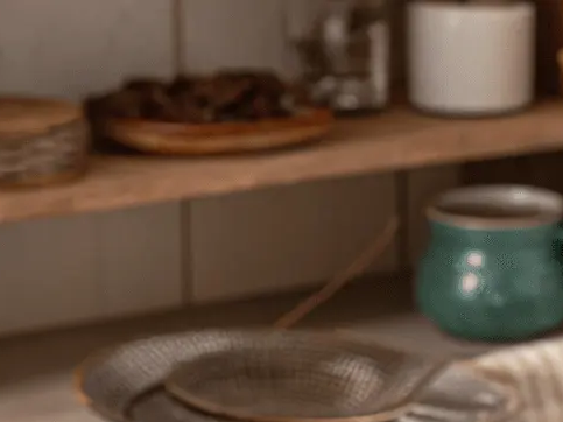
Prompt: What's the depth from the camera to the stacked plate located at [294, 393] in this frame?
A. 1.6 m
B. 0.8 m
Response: A. 1.6 m

